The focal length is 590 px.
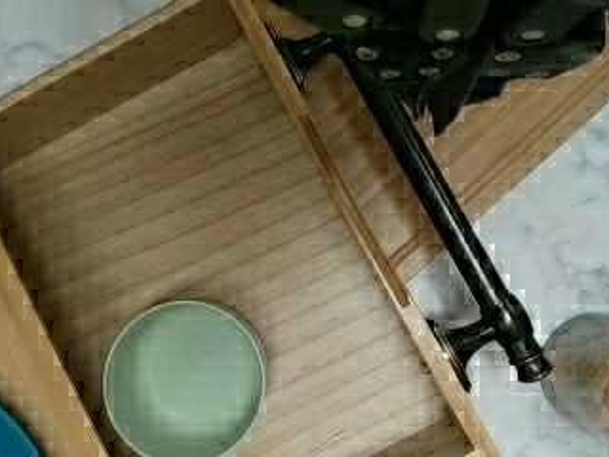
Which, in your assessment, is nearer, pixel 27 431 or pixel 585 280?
pixel 27 431

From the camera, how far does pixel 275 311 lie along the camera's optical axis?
0.46 metres

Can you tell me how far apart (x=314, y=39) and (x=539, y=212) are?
0.23 meters

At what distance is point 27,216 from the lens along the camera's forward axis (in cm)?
46.9

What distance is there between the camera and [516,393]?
47.0 cm

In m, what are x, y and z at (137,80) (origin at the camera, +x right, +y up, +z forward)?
(-0.125, 0.111, 0.444)

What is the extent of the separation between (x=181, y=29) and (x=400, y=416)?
12.81 inches

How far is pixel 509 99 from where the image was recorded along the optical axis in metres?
0.47

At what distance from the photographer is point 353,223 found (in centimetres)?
37.2

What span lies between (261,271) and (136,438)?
14.9 cm

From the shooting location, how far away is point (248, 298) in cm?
45.8

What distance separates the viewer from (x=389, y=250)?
1.540 ft

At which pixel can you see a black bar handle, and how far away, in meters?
[444,208], 0.396 meters

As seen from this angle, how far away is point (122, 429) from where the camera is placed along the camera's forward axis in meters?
0.42

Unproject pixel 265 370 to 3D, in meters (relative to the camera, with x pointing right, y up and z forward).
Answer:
(-0.028, -0.103, 0.429)

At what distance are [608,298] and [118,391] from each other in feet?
1.27

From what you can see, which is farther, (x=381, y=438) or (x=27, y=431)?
(x=381, y=438)

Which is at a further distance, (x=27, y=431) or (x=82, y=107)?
(x=82, y=107)

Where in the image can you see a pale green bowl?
[185,377]
